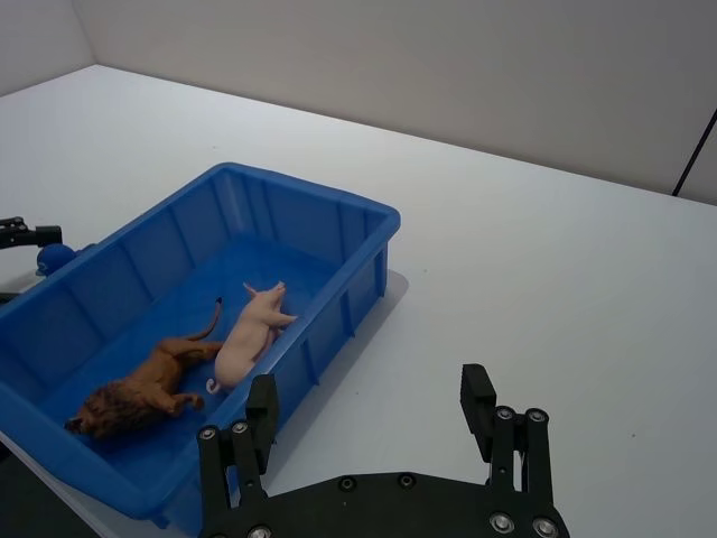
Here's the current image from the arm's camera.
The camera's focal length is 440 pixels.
The distance from the camera to the spot at (551, 272) is 36.9 centimetres.
The distance from the spot at (440, 220) to the spot at (551, 272) is 11.3 centimetres.
Ranking the spot at (72, 157) and the spot at (699, 111) by depth, the farther comes out as the spot at (72, 157).
The z-distance from the camera to the spot at (99, 87) is 71.6 centimetres.
The spot at (440, 220) has a depth from the camera of 42.7 centimetres.
